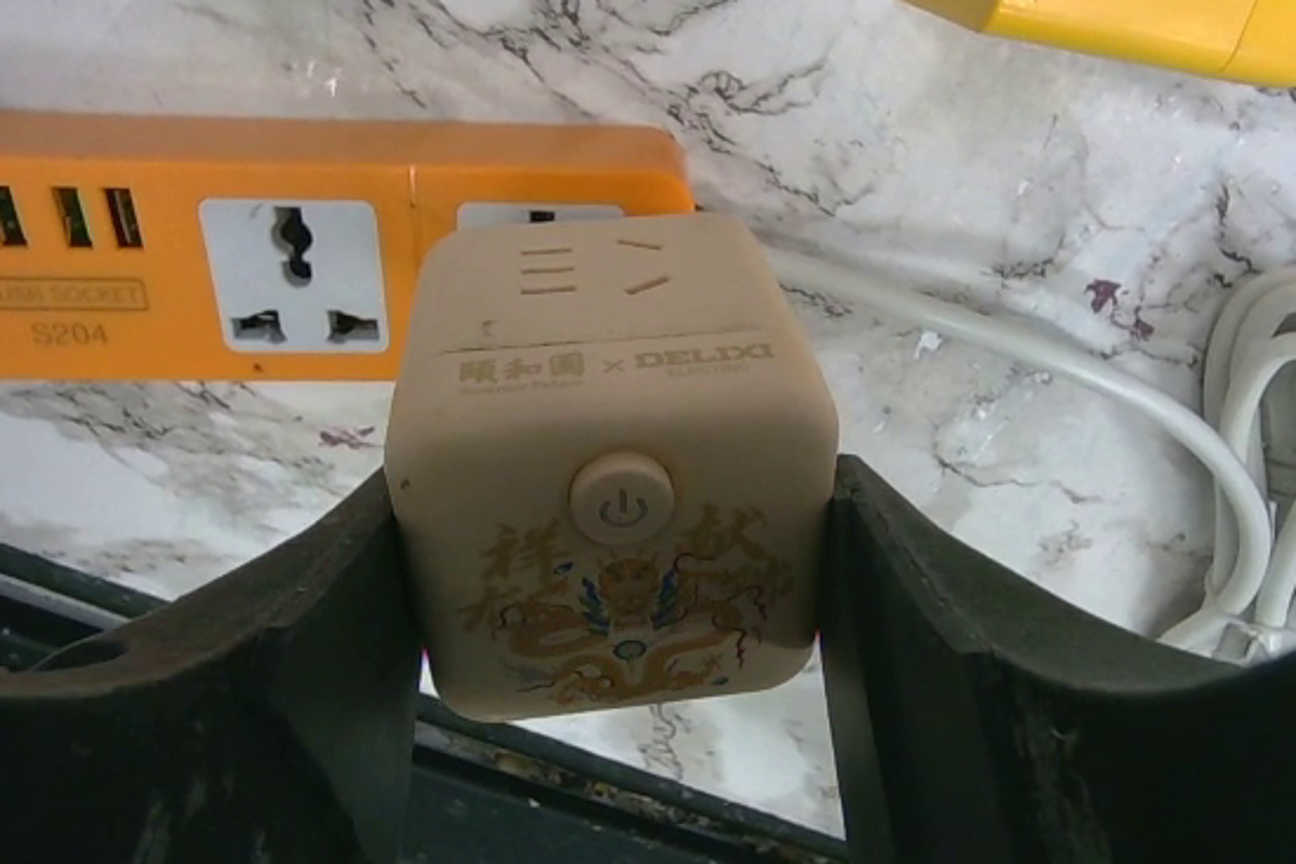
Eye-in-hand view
Suppose a robot drags the orange power strip a little to the right. Relative to the image, is that away from the centre or toward the centre?
Answer: toward the centre
Interpolating halfway from the orange power strip toward the beige cube plug adapter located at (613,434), is the new point to the right or left of where you started?
Answer: right
